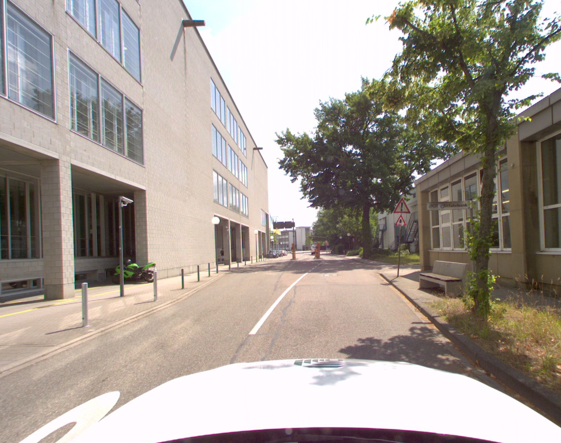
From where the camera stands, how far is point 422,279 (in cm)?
928

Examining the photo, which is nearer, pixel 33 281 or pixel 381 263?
pixel 33 281

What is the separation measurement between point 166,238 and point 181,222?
2.48m

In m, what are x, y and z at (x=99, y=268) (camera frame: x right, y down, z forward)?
(-9.32, 2.49, 16.77)

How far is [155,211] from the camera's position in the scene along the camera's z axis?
1754 centimetres

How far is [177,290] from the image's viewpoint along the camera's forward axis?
40.9 ft

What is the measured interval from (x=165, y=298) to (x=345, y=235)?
181 ft

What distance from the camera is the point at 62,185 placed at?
11.4m

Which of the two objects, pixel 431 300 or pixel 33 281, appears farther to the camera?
pixel 33 281

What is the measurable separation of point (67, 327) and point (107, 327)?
0.82m

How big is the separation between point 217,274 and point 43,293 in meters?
9.30

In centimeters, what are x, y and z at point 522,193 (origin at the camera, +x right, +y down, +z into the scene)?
(692, -79, 789)

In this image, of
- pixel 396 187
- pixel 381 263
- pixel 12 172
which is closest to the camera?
pixel 12 172

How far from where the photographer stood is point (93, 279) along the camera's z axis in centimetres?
1650

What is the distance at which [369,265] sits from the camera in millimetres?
23405

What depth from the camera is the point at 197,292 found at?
38.9 ft

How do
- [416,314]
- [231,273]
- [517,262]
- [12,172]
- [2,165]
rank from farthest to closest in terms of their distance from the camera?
[231,273], [12,172], [2,165], [517,262], [416,314]

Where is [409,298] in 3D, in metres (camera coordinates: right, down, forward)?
(3.55, 2.10, 7.74)

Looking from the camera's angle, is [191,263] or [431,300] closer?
[431,300]

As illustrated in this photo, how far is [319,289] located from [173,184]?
1326 cm

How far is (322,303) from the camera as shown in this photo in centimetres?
790

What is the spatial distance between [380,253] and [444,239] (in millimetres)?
18820

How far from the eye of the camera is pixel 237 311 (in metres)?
7.42
